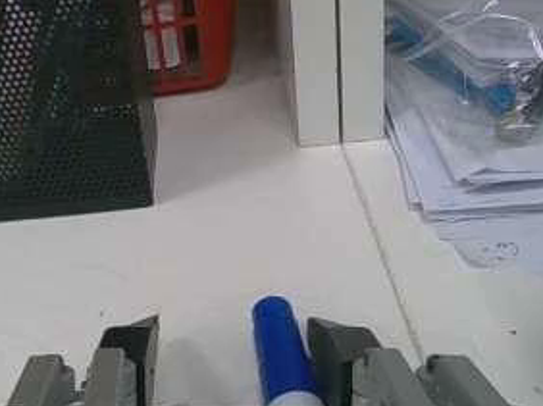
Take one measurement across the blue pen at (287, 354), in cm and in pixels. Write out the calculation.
Actual size: about 1.2 cm
Edges: (258, 364), (304, 349)
Size in pixels = sqrt((304 - 258)^2 + (364 - 349)^2) = 48 px
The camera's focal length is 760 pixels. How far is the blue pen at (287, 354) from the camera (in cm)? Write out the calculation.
Depth = focal length * actual size / size in pixels = 760 * 1.2 / 48 = 19.0 cm
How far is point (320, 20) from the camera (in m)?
0.31
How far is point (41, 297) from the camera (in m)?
0.27
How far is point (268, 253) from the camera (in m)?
0.27
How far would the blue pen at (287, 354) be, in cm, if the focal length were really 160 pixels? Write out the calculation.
Depth = focal length * actual size / size in pixels = 160 * 1.2 / 48 = 4.0 cm
